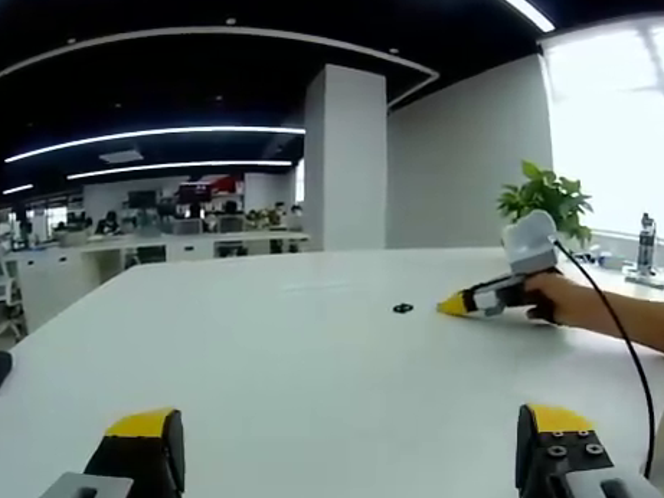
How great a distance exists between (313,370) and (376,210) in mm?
2976

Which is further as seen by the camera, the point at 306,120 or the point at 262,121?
the point at 262,121

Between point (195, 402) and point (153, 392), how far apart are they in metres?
0.04

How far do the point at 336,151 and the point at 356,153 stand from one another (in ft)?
0.71

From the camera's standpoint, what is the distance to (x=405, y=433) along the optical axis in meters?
0.17

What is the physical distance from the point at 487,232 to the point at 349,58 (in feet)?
7.52

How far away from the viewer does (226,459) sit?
0.473 ft

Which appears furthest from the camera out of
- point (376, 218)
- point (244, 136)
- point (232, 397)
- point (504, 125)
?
point (244, 136)

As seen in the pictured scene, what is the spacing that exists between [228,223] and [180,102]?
199.5 centimetres

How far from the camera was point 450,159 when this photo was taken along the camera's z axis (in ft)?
10.25

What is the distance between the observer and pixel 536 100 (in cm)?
197.1

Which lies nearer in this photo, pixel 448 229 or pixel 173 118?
pixel 448 229

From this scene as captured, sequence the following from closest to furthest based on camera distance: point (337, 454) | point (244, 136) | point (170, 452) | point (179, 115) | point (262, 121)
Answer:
point (170, 452) < point (337, 454) < point (179, 115) < point (262, 121) < point (244, 136)

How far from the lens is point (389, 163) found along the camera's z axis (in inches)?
168.27

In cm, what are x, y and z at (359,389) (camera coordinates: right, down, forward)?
(2.2, 11.6, 23.4)

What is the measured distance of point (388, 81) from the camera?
3309 millimetres

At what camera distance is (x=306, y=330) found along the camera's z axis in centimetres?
37.0

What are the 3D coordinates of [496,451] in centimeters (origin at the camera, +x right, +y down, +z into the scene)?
(10.3, 12.5, 14.0)

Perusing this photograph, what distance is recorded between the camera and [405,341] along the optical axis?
1.076 ft

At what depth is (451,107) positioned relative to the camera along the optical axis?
298.9 cm

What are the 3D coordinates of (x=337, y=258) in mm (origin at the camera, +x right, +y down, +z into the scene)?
(19, 31, 1000)

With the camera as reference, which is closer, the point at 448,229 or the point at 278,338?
the point at 278,338

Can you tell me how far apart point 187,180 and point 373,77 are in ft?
13.32
